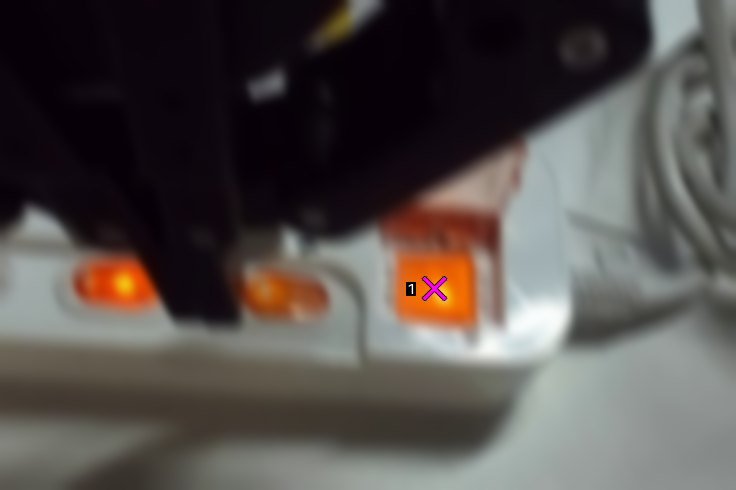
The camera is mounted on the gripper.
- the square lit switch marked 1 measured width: 2 cm
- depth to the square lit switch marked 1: 21 cm
